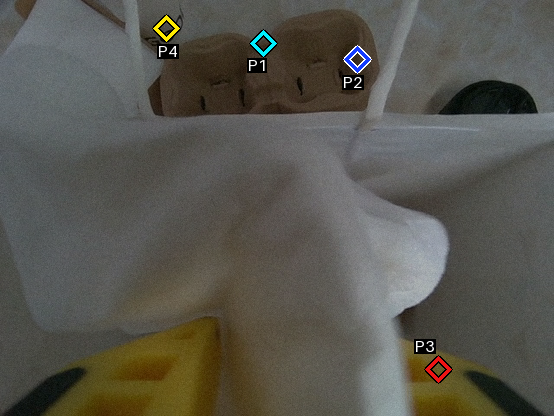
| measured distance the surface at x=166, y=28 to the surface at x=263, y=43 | 0.14 metres |
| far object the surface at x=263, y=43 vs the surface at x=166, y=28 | The surface at x=166, y=28 |
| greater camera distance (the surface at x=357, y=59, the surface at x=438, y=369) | The surface at x=357, y=59 |
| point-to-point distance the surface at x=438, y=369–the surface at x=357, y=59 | 0.32 metres |
